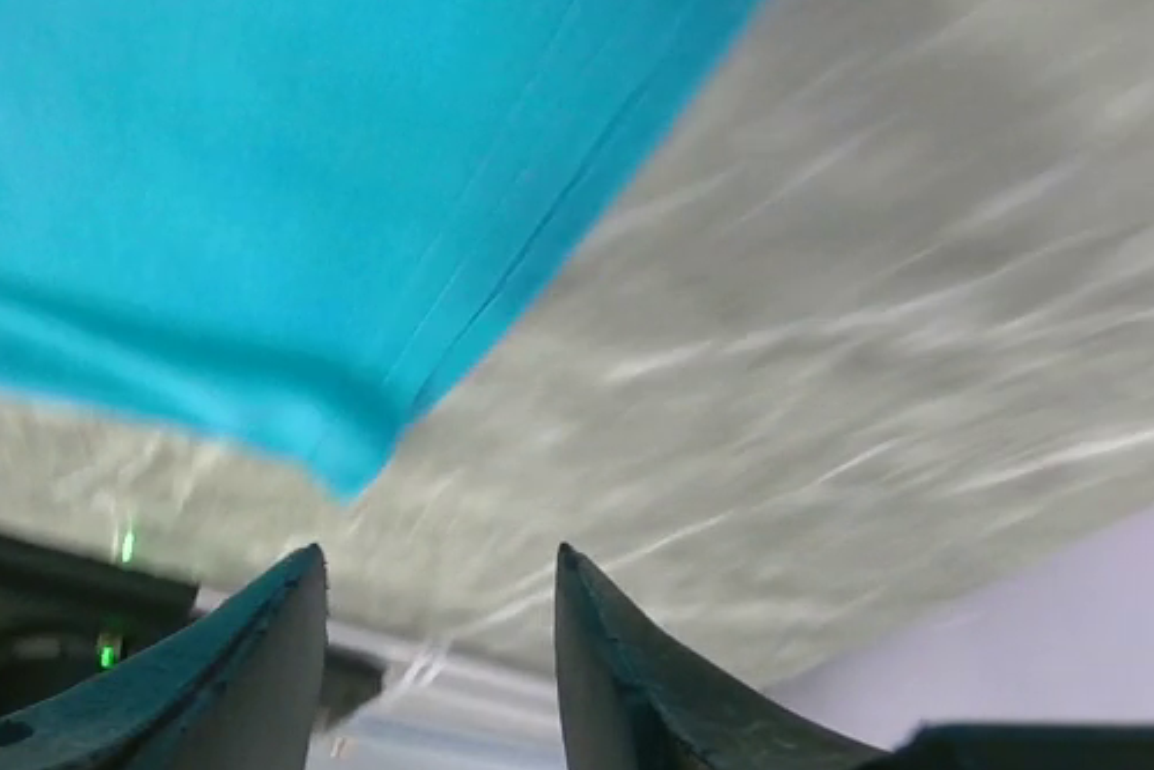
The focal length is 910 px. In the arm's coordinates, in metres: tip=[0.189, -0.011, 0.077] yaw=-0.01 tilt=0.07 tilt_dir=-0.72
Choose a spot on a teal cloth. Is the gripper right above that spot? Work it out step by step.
Teal cloth: at (232, 172)
Going straight down, the gripper lands at: (427, 278)
Error right in the picture: about -0.034 m
Error up in the picture: about 0.029 m
Picture right, in the arm's axes = (cos(yaw), sin(yaw)) = (cos(-0.01), sin(-0.01)) = (1.000, -0.010)
Picture up, in the arm's axes = (-sin(yaw), cos(yaw)) = (0.010, 1.000)
Move = error right * picture right + error up * picture up = -0.034 * (1.000, -0.010) + 0.029 * (0.010, 1.000) = (-0.034, 0.029) m
Target = tip + move = (0.189, -0.011) + (-0.034, 0.029) = (0.155, 0.018) m
Distance to move = sqrt((-0.034)^2 + 0.029^2) = 0.045 m
Lined up (within 0.02 m)? 0.045 >= 0.02, so no
